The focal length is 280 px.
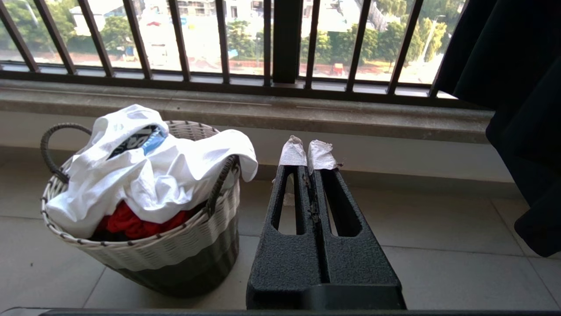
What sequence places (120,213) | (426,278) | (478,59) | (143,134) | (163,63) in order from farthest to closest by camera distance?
(163,63)
(426,278)
(143,134)
(120,213)
(478,59)

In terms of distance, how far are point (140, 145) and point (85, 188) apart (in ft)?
0.412

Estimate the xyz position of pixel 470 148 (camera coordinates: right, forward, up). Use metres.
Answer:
(0.579, 0.875, 0.032)

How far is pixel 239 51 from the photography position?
0.872 meters

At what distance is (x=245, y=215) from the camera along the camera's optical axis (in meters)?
0.915

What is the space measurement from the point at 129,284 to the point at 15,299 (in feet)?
0.862

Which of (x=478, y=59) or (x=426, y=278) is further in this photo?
(x=426, y=278)

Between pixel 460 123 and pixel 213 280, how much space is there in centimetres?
82.0

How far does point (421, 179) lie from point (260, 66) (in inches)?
25.77

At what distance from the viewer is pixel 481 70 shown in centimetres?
41.8

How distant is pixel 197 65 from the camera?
2.958ft

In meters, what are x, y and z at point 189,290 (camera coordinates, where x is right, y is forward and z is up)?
(-0.221, 0.672, -0.312)

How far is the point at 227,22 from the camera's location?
809 mm

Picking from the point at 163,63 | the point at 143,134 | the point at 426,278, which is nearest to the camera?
the point at 143,134

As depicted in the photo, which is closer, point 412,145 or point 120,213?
point 120,213

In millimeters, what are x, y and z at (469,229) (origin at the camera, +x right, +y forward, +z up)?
(586, 891, -223)

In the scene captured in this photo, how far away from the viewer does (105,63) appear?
34.07 inches

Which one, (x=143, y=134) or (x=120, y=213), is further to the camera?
(x=143, y=134)

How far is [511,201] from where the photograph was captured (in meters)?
0.976

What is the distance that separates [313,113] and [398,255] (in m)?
0.479

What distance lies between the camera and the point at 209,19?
2.636 ft

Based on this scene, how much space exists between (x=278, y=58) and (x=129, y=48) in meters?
0.460

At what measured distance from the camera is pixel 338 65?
0.879m
